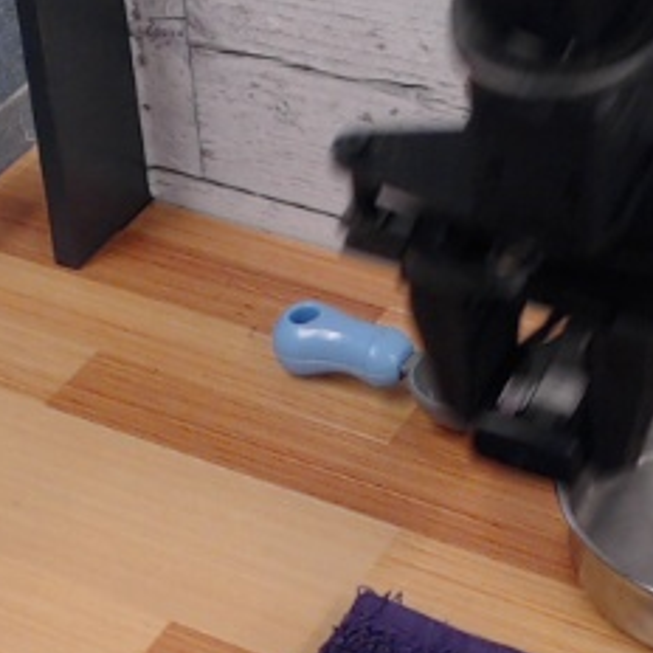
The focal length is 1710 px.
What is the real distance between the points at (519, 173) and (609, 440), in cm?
7.1
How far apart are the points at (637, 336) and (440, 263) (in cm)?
4.6
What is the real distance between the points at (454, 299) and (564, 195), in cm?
4.2
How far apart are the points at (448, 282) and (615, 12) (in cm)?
7.6
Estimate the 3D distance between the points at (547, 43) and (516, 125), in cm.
2.2
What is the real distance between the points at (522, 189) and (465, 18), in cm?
3.7
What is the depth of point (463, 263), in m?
0.367
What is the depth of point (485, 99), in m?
0.324
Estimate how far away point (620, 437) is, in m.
0.377
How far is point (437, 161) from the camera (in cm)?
36.0
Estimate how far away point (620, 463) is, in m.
0.384
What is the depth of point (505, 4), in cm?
30.6
